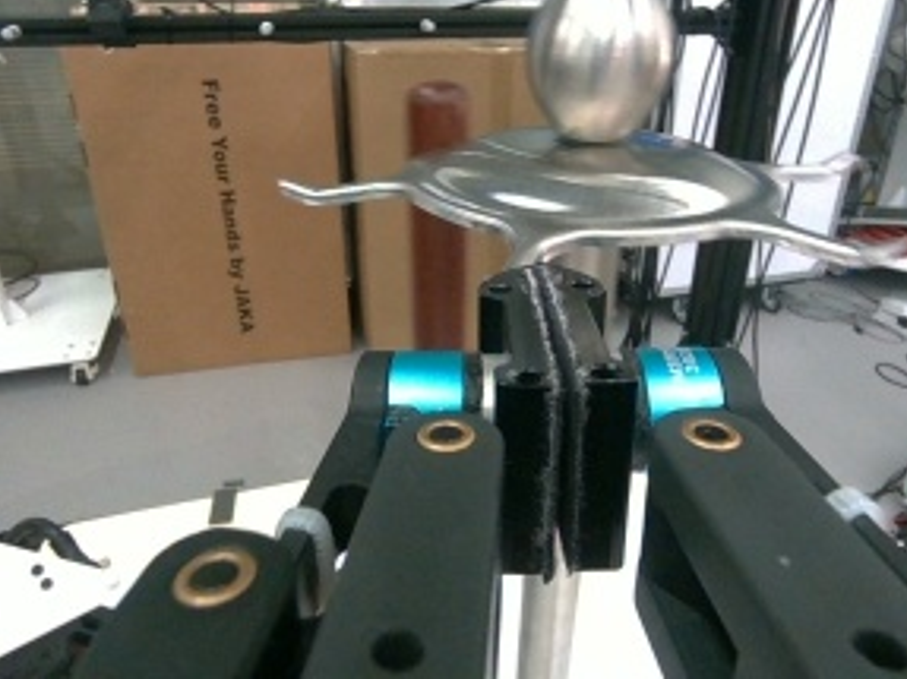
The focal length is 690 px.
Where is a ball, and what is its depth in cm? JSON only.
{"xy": [605, 30], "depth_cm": 13.7}
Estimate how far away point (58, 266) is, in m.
2.53
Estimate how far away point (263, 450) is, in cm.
166.6
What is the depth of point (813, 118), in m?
2.13
